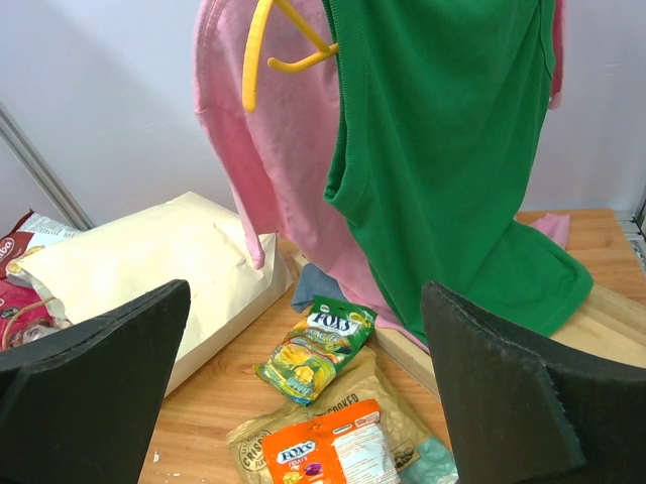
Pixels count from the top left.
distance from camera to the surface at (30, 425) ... 69 mm
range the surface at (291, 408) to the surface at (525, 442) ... 450 mm
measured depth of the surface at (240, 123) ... 393 mm
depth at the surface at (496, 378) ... 88 mm
